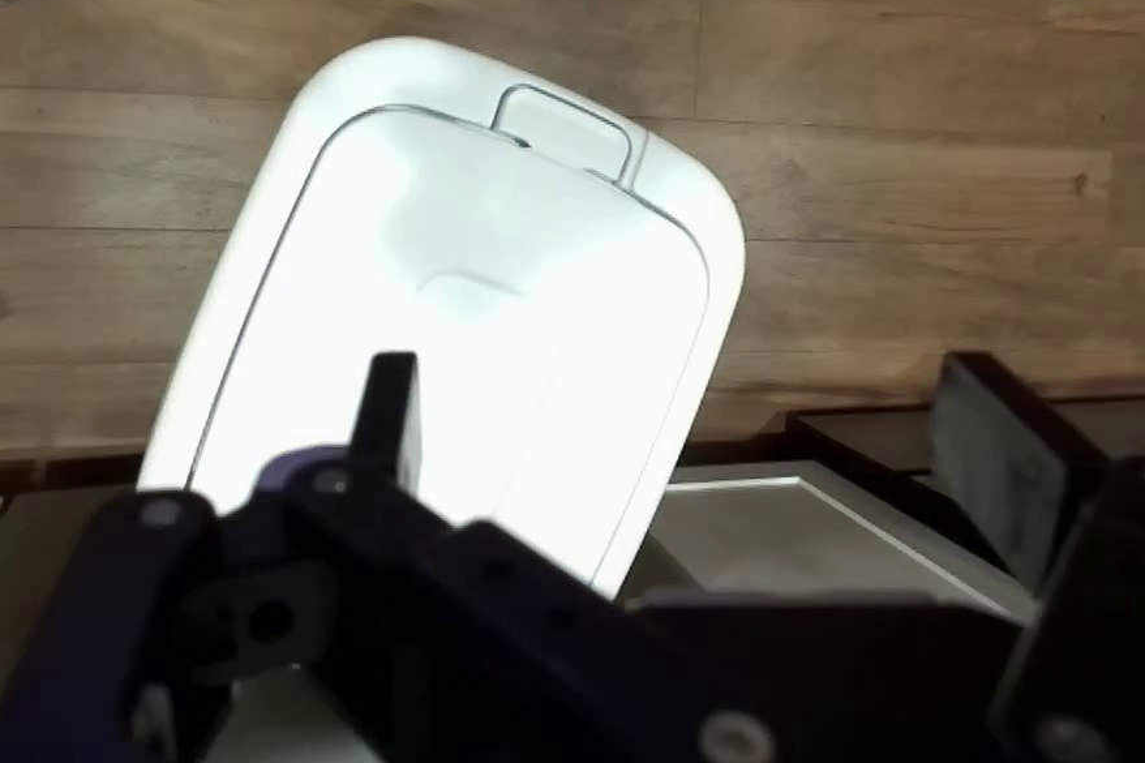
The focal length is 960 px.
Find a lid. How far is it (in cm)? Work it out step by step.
Pixel: (474, 256)
Endpoints: (263, 283), (655, 437)
Size in the image = √((655 - 263)² + (437 - 283)²) = 421 px
Actual size ≈ 26.6 cm
Depth = focal length · actual size / size in the image = 960 · 26.6 / 421 = 60.7 cm
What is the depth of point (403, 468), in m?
0.13
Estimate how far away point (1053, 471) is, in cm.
12.8
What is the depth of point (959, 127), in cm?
129.2
